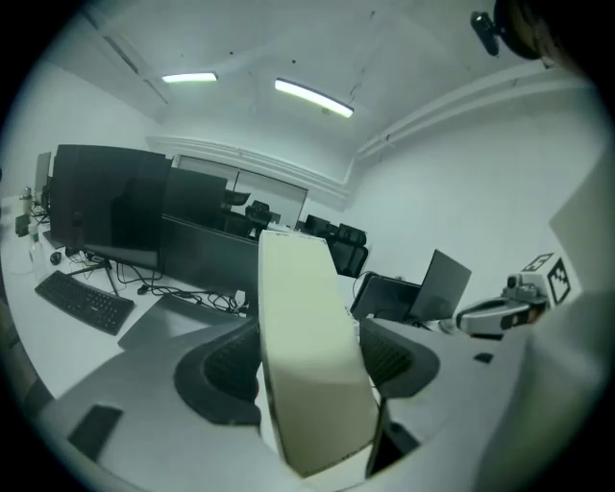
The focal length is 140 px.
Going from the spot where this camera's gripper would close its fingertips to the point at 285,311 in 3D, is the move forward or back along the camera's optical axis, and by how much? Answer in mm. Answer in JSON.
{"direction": "back", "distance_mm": 33}

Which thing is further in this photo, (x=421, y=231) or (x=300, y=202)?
(x=300, y=202)

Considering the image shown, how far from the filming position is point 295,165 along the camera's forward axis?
268.4cm

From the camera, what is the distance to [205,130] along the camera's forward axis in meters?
2.53

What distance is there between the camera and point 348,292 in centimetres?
101.4

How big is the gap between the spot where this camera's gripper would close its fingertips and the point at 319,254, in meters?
0.05

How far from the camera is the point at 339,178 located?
11.077 feet

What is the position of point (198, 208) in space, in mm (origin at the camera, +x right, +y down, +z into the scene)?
(-542, -193, 594)

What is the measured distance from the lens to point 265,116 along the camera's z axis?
8.812ft

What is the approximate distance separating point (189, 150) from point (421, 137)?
483.5 centimetres

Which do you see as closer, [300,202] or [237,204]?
[237,204]

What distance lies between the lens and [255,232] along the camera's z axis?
109.38 inches

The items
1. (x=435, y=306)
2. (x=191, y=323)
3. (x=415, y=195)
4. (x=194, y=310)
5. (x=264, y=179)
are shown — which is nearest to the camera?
(x=191, y=323)

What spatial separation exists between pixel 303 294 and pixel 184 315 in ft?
1.62

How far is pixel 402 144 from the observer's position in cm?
199.6

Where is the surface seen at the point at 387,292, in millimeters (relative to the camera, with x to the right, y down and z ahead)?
(394, 227, 661)

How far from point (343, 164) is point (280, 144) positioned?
5.305 ft

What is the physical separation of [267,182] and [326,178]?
1546 mm

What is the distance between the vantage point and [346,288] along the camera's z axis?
3.532 feet

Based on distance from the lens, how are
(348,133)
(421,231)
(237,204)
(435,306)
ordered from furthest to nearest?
1. (348,133)
2. (421,231)
3. (237,204)
4. (435,306)

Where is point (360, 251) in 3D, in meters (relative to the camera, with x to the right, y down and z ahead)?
(0.554, 0.041, 1.512)

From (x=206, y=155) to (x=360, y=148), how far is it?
3775 mm

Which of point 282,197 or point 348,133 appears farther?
point 282,197

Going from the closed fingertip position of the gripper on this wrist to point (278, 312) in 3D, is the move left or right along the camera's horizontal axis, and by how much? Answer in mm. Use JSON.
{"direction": "left", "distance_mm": 25}

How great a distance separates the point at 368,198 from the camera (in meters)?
2.75

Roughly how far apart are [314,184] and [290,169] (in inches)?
30.39

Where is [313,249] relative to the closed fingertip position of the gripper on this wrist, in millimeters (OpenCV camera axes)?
(-5, -52, 1)
